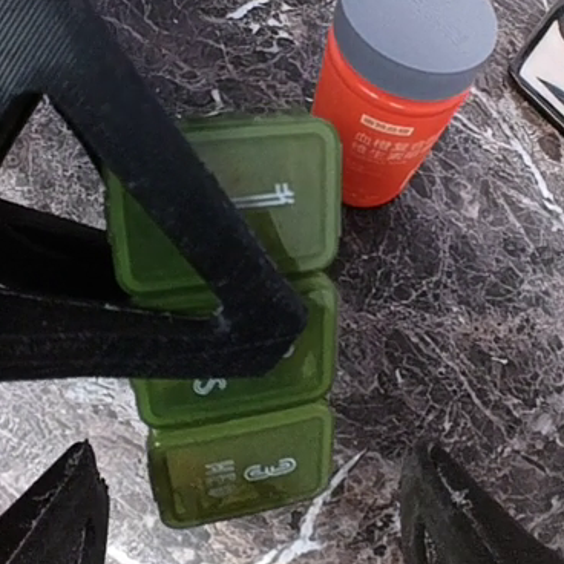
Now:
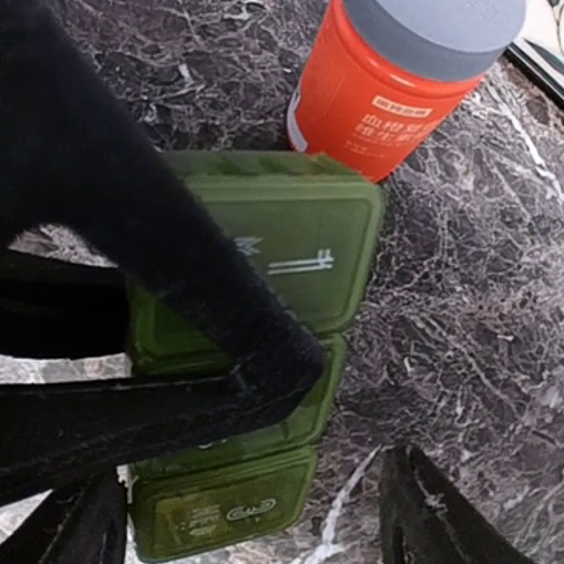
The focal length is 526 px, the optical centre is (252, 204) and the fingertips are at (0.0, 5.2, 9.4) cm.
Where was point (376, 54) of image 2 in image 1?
[356, 75]
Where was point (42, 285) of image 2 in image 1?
[47, 229]
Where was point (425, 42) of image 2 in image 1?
[392, 62]
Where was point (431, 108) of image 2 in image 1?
[412, 126]
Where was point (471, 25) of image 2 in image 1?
[438, 49]
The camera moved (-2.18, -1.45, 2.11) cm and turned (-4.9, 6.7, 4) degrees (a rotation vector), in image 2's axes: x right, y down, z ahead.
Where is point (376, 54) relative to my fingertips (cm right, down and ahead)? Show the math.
Same point in image 1: (356, 75)
Lens distortion: small
Without the rotation = (356, 75) rotated by (4.9, -6.7, -4) degrees = (284, 24)
Disparity in x = 284 - 376 = -92 px
Pixels from centre = 284 - 252 = 32 px
Depth = (focal length * move right - pixels from centre * move ahead) / disparity = (526 * (-2.18) - 32 * 2.11) / (-92) = (-1146.68 - 67.52) / (-92) = -1214.2 / (-92) = 13.2 cm
Right of the camera ~ 3.3 cm
Down from the camera ~ -4.0 cm
From the fingertips = (right, down, depth) - fingertips = (3.3, -4.0, 13.2) - (0.0, 5.2, 9.4) = (3.3, -9.2, 3.8) cm
Would the fingertips close on that exact spot? no
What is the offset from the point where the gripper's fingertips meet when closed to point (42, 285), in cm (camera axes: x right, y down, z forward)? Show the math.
Same point in image 1: (47, 229)
Lens distortion: significant, but it mostly cancels in the depth
Without the rotation = (47, 229) rotated by (4.9, -6.7, -4) degrees = (-26, 201)
Disparity in y = 201 - 285 = -84 px
Pixels from centre = 201 - 204 = -3 px
Depth = (focal length * move down - pixels from centre * move ahead) / disparity = (526 * (-1.45) - (-3) * 2.11) / (-84) = (-762.7 - (-6.33)) / (-84) = -756.37 / (-84) = 9.0 cm
Right of the camera ~ -3.8 cm
Down from the camera ~ 1.5 cm
From the fingertips = (right, down, depth) - fingertips = (-3.8, 1.5, 9.0) - (0.0, 5.2, 9.4) = (-3.8, -3.7, -0.4) cm
Would the fingertips close on that exact spot? no
